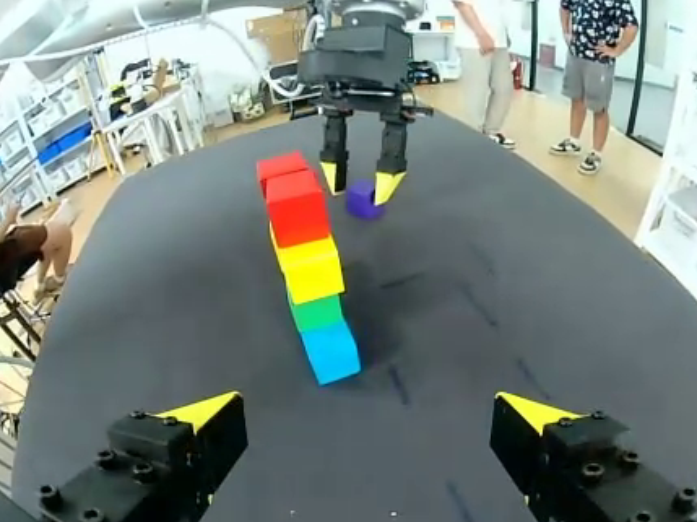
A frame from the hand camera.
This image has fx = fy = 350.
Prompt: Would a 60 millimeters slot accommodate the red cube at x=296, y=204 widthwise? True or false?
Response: True

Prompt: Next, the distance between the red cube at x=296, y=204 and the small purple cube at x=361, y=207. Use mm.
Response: It's about 184 millimeters.

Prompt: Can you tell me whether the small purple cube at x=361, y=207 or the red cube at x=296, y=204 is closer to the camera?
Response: The red cube sits closer.

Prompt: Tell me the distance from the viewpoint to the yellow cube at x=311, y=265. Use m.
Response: Maybe 0.18 meters.

